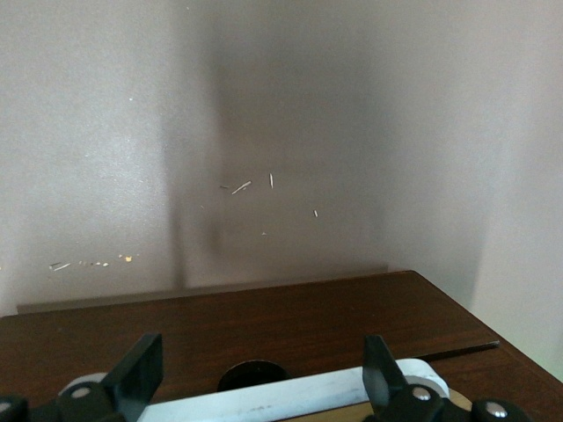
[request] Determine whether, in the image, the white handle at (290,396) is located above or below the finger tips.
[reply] below
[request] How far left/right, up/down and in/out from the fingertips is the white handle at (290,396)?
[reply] right: 1.3 centimetres, down: 1.2 centimetres and back: 2.3 centimetres
